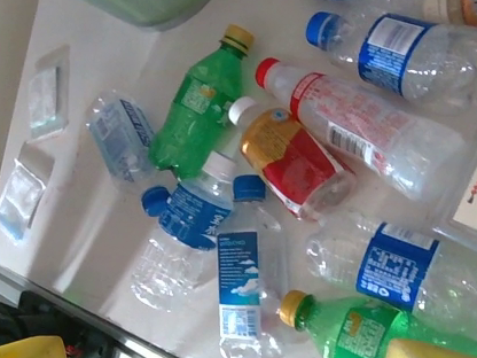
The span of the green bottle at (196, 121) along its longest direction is 0.152 m.
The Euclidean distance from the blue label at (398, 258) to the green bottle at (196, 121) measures 0.229 m.
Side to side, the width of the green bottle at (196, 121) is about 0.051 m.
